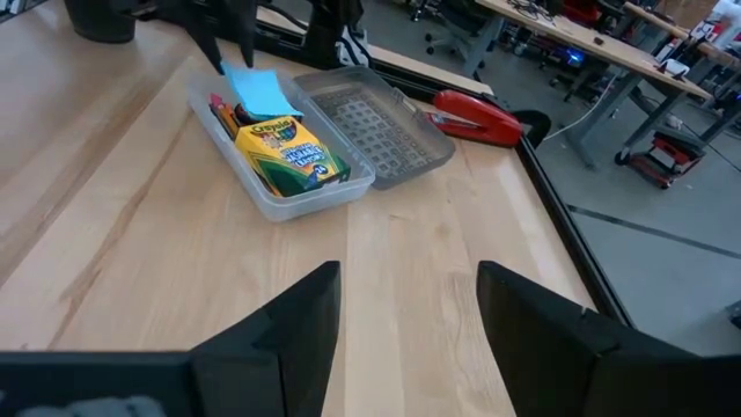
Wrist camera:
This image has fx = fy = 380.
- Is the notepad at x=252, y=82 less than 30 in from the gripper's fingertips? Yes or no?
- yes
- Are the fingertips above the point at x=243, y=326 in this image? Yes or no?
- yes
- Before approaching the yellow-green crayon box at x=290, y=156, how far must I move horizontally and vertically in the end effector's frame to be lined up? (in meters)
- left 0.092 m; down 0.025 m
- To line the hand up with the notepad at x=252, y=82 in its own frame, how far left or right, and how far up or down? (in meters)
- left 0.154 m; up 0.042 m
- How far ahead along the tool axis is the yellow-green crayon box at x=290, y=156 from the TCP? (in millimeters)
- roughly 268 mm
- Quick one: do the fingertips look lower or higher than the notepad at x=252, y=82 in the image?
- lower
